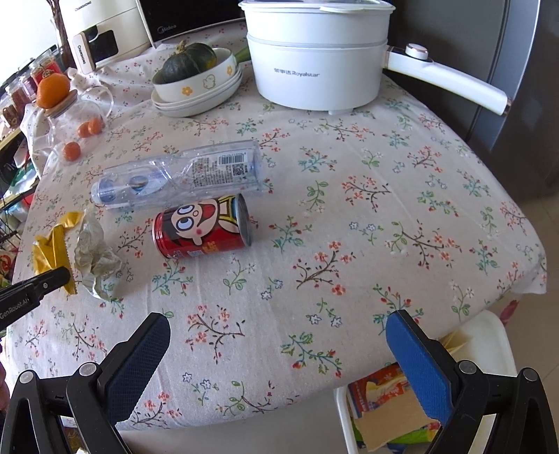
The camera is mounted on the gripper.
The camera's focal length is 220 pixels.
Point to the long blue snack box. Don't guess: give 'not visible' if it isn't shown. not visible
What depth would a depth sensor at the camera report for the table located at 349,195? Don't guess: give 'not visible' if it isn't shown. 27.6 cm
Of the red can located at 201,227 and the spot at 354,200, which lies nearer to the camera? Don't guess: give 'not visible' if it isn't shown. the red can located at 201,227
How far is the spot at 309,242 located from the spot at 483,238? 21.7 cm
